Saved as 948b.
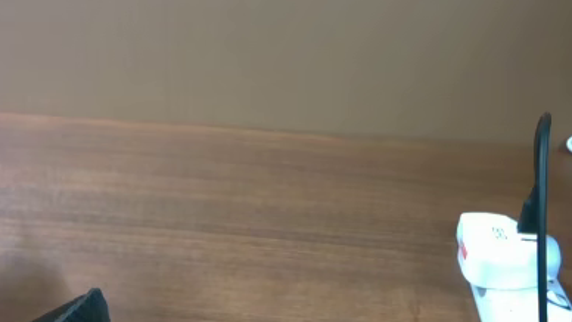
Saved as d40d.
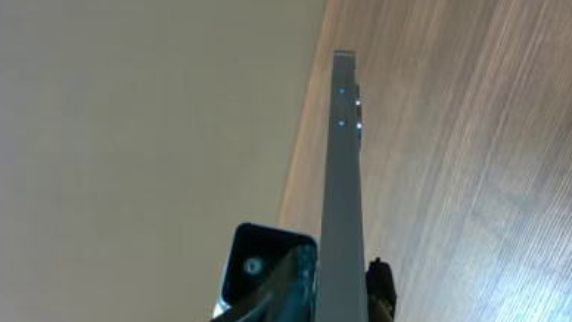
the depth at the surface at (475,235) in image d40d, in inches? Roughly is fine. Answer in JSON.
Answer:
{"result_in": 17}
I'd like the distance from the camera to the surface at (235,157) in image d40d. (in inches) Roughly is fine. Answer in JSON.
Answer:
{"result_in": 25}
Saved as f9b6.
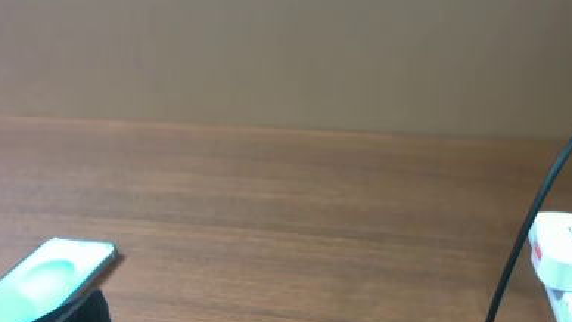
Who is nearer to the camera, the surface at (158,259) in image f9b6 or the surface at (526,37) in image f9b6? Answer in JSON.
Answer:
{"result": "surface at (158,259) in image f9b6"}
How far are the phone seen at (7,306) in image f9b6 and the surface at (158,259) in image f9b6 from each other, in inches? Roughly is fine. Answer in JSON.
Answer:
{"result_in": 4}
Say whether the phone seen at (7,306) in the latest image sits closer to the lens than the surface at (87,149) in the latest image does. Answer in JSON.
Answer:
{"result": true}
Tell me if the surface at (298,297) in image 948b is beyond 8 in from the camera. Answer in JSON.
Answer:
{"result": true}
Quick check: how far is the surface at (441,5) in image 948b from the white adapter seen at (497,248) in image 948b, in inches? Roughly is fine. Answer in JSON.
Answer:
{"result_in": 13}
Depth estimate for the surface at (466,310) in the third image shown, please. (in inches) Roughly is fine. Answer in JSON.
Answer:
{"result_in": 13}
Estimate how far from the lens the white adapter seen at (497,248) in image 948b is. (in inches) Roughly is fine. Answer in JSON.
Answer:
{"result_in": 13}
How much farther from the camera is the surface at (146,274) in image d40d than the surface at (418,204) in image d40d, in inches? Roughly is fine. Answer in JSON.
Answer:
{"result_in": 6}
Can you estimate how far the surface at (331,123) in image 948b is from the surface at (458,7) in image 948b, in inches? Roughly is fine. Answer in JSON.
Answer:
{"result_in": 9}
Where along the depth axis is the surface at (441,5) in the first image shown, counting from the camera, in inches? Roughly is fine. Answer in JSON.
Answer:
{"result_in": 22}
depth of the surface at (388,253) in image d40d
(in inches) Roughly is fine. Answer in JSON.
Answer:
{"result_in": 21}
